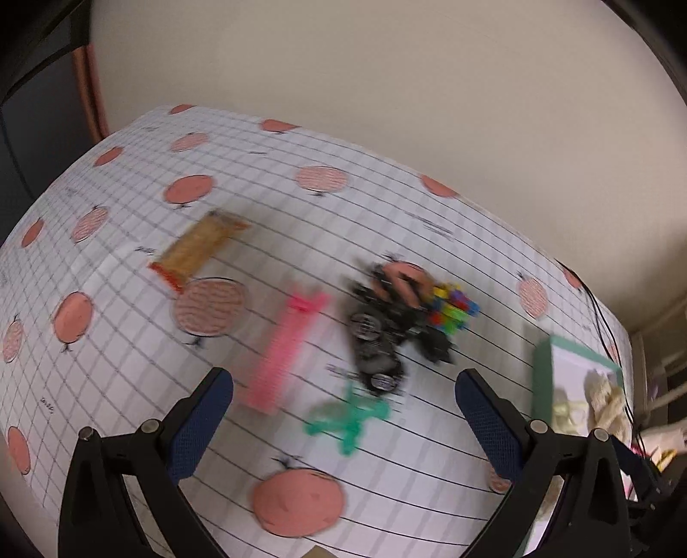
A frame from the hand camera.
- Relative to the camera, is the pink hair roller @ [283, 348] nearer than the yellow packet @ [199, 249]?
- Yep.
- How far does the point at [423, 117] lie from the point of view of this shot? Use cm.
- ~32.5 centimetres.
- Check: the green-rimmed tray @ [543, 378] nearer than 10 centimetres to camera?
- Nope.
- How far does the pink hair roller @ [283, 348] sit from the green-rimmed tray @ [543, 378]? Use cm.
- ~26.1 centimetres.
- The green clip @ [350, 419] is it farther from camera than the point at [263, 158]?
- Nope.
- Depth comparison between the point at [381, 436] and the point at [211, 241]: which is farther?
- The point at [211, 241].
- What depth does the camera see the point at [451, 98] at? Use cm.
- ~28.4 centimetres.
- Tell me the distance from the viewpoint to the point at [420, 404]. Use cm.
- ~20.0 centimetres.
